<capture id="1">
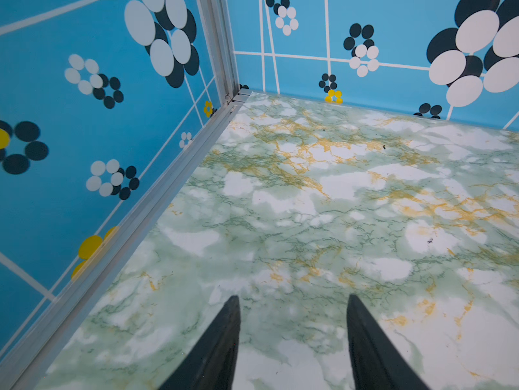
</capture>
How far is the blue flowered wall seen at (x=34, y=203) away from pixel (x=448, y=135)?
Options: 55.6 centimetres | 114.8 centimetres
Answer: 55.6 centimetres
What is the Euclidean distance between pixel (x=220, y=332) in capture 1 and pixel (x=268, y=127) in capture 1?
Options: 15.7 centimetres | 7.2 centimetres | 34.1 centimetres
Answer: 34.1 centimetres
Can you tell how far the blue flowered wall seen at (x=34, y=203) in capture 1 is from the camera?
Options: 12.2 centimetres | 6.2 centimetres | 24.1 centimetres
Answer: 24.1 centimetres
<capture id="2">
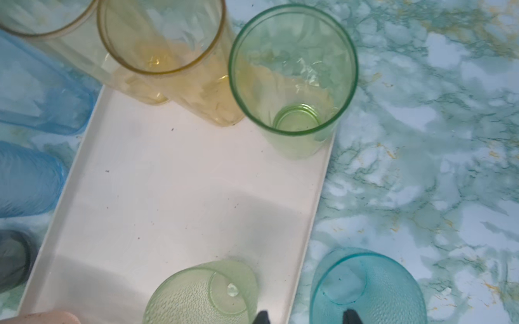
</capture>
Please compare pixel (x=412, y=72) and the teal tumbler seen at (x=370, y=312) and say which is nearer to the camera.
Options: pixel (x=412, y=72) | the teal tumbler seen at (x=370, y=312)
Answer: the teal tumbler seen at (x=370, y=312)
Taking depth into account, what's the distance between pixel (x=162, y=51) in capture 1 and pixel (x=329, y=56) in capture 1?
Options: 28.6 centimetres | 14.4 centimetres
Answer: 28.6 centimetres
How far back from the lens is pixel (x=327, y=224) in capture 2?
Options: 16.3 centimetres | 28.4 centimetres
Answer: 28.4 centimetres
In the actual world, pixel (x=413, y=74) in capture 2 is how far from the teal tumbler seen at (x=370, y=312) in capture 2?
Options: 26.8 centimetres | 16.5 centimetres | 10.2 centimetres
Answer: 26.8 centimetres
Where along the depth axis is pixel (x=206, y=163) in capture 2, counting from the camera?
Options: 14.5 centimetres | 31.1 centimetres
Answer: 31.1 centimetres
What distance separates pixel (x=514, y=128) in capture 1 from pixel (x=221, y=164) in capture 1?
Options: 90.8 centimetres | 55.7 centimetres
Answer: 55.7 centimetres
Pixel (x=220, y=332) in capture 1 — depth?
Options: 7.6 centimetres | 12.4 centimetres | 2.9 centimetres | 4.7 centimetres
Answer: 7.6 centimetres
